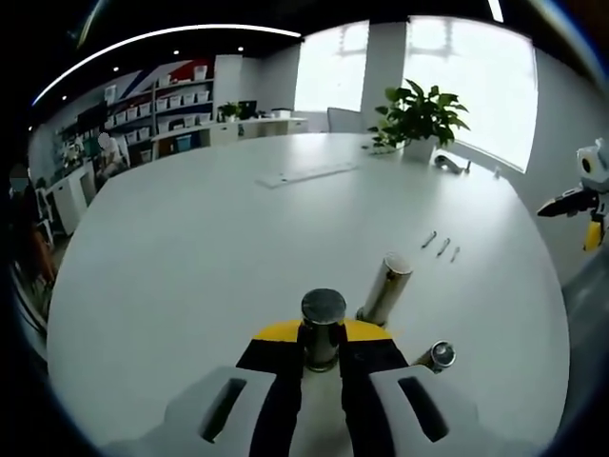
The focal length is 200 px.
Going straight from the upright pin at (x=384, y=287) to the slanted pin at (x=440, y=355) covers 5.4cm.
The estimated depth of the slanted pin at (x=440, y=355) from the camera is 6.2cm.
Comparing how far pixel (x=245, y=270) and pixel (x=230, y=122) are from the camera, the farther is pixel (x=230, y=122).
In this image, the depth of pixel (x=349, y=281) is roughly 18.0cm.
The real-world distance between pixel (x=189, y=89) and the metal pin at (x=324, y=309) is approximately 548.8cm.
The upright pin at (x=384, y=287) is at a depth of 11.0cm.
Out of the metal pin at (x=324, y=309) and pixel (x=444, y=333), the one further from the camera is pixel (x=444, y=333).
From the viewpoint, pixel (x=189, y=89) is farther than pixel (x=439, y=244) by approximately 289.2cm.
